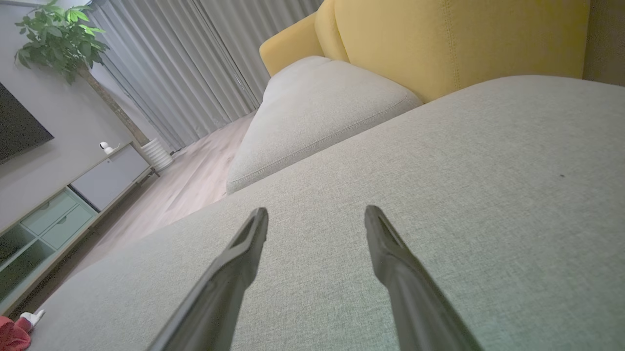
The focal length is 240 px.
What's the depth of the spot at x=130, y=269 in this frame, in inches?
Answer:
Roughly 14.6 in.
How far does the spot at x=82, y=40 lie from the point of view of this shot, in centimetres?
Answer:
231.9 cm, roughly.
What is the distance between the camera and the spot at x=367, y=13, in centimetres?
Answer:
That's 75.9 cm.
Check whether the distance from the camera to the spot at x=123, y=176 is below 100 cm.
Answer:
Nope
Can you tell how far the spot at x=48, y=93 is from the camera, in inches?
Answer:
Maybe 88.7 in.
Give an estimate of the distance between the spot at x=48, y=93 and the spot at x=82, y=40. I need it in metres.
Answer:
The distance is about 0.639 m.
